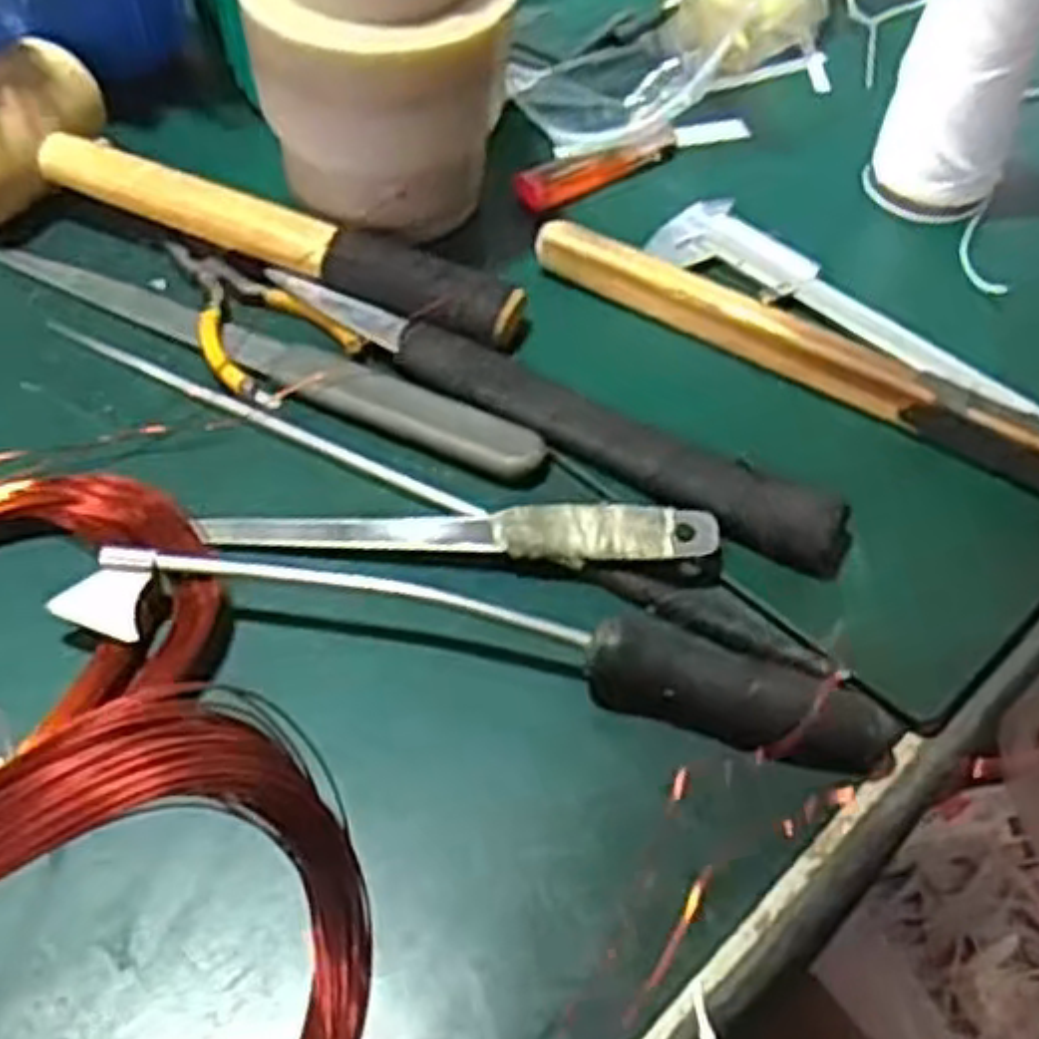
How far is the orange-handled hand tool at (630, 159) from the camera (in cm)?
62.5
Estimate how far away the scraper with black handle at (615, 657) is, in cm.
44.7
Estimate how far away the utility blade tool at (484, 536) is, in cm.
47.4
